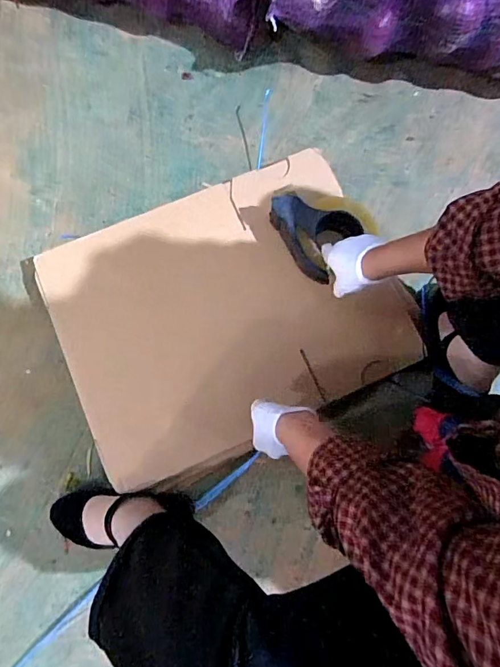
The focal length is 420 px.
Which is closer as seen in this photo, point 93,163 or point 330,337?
point 330,337

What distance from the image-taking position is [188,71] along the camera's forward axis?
824mm

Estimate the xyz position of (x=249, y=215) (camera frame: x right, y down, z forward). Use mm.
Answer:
(0, -198, 710)

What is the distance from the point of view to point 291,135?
79.8 centimetres

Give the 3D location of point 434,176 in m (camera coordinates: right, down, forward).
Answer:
(0.340, -0.289, 0.780)

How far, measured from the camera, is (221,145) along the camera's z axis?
31.44 inches

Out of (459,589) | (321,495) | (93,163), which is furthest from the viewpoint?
(93,163)

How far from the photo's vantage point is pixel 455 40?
0.70 m

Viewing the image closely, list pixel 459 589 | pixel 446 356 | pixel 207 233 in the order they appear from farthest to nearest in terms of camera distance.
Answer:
pixel 207 233 > pixel 446 356 > pixel 459 589

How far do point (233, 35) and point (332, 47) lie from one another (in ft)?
0.61

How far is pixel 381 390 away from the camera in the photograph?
668 millimetres

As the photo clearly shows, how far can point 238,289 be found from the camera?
28.42 inches

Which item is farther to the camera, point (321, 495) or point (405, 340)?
point (405, 340)

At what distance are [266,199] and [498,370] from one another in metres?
0.44

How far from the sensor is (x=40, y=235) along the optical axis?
0.76 meters

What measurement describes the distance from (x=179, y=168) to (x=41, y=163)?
0.25 meters

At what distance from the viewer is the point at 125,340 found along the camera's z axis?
694 millimetres

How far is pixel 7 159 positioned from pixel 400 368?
0.79m

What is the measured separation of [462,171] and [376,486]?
653 mm

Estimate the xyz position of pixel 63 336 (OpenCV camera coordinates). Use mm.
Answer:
(-295, 5, 670)

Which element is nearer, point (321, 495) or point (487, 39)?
point (321, 495)

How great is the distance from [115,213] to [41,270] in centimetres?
17.7

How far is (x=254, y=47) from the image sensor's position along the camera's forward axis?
809 mm
